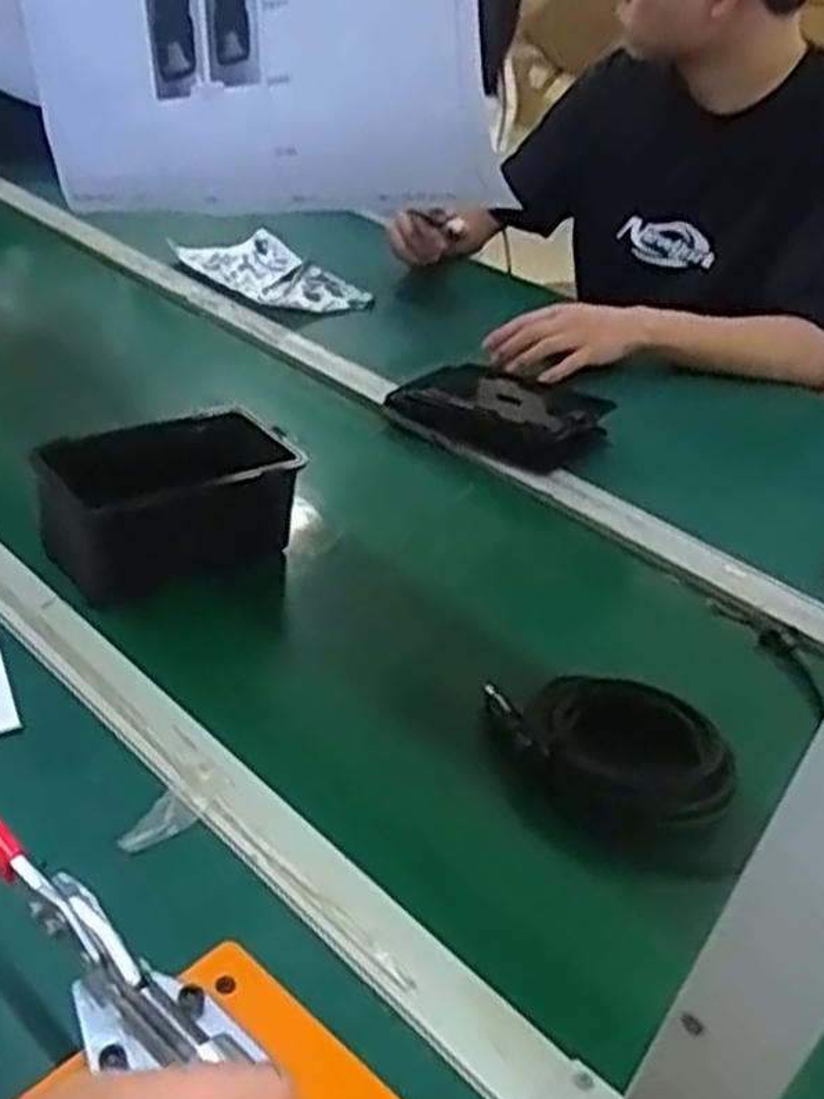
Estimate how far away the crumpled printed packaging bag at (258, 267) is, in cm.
129.6
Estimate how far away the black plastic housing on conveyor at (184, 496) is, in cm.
77.5
